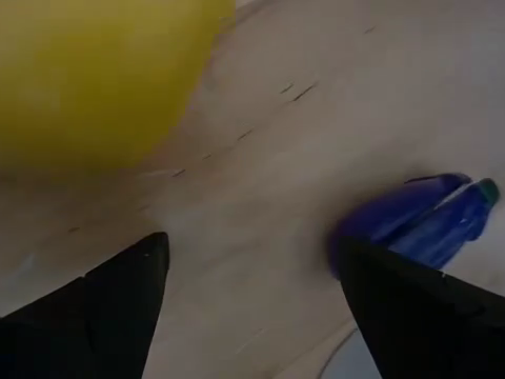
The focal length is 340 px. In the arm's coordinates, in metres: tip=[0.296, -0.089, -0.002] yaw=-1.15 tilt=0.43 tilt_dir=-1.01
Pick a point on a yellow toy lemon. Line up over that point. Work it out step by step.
Yellow toy lemon: at (58, 78)
Going straight down, the gripper lands at: (236, 238)
Error right in the image ~ -0.051 m
Error up in the image ~ 0.053 m
Image right, in the arm's axes = (cos(yaw), sin(yaw)) = (cos(-1.15), sin(-1.15)) = (0.408, -0.913)
Image up, in the arm's axes = (-sin(yaw), cos(yaw)) = (0.913, 0.408)
Move = error right * image right + error up * image up = -0.051 * (0.408, -0.913) + 0.053 * (0.913, 0.408) = (0.028, 0.068) m
Target = tip + move = (0.296, -0.089) + (0.028, 0.068) = (0.324, -0.021) m
Length of the move = sqrt(0.028**2 + 0.068**2) = 0.074 m
Lined up to begin with (within 0.02 m)? 0.074 >= 0.02, so no
